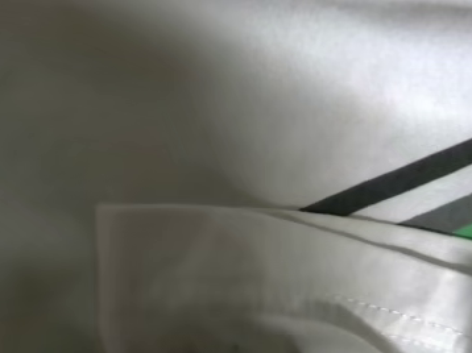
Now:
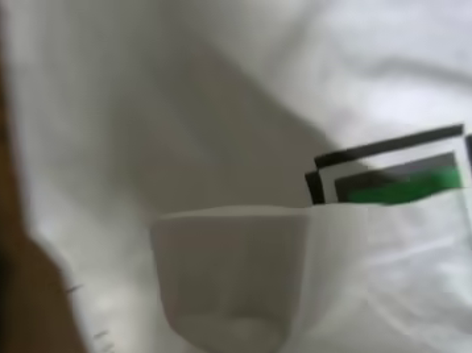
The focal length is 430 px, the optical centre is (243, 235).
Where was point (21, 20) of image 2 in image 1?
out of view
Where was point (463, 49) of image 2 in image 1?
out of view
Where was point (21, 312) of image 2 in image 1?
out of view
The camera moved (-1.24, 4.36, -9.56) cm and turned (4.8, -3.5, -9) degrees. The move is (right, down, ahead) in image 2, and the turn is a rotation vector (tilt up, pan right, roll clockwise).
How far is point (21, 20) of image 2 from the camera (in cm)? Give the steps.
Match in image 1: out of view, so can't triangulate
Depth ≈ 17.8 cm
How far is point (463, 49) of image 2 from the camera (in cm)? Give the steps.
Match in image 1: out of view, so can't triangulate
Depth ≈ 19.5 cm
